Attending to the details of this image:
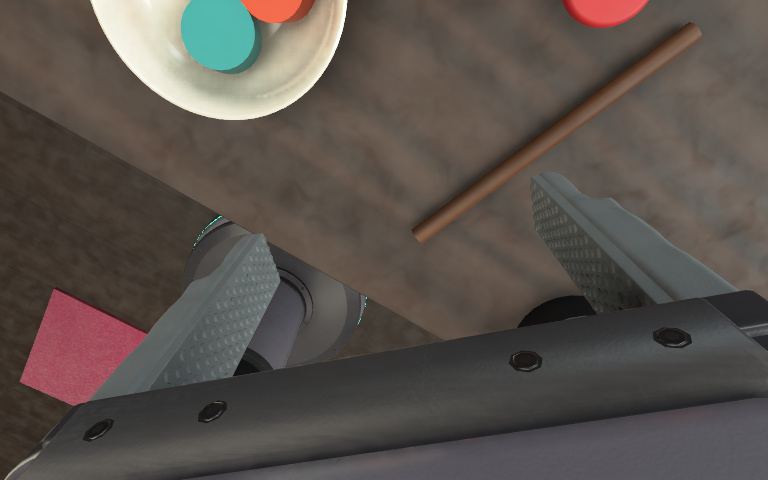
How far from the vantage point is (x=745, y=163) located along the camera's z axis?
0.372m

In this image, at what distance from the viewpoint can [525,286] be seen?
428 millimetres

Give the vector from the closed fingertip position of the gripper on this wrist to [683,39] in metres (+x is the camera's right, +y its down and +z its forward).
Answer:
(0.212, -0.142, 0.137)

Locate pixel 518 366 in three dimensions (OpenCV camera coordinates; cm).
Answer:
(2.0, 1.9, 6.5)

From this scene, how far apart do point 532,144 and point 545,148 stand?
0.011 meters

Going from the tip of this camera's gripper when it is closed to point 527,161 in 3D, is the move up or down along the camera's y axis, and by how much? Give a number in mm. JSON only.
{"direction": "up", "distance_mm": 61}

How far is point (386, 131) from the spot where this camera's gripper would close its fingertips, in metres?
0.207

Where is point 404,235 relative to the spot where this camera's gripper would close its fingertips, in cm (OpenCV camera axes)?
(1.3, -0.1, 22.5)

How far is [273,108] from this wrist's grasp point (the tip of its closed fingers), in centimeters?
17.7

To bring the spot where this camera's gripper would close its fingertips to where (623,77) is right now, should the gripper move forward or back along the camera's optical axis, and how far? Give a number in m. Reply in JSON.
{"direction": "forward", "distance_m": 0.151}

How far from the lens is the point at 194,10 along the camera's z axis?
1.022ft

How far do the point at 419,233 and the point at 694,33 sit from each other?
25.1 cm

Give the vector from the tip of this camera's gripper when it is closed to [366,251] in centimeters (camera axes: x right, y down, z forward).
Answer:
(-2.2, 1.4, 23.3)

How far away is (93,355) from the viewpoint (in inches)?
55.68

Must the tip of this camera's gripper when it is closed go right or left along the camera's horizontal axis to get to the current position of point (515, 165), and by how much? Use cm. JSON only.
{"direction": "right", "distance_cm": 10.2}

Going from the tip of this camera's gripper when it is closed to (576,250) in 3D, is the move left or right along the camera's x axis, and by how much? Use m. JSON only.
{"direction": "right", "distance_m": 0.052}

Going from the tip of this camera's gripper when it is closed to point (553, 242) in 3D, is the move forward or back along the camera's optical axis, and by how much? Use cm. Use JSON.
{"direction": "back", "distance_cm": 3.0}

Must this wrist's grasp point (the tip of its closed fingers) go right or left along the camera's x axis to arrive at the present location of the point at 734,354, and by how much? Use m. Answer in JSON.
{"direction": "right", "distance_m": 0.040}

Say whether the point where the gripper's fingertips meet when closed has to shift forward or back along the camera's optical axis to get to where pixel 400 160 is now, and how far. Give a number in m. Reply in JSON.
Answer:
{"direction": "forward", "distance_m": 0.197}
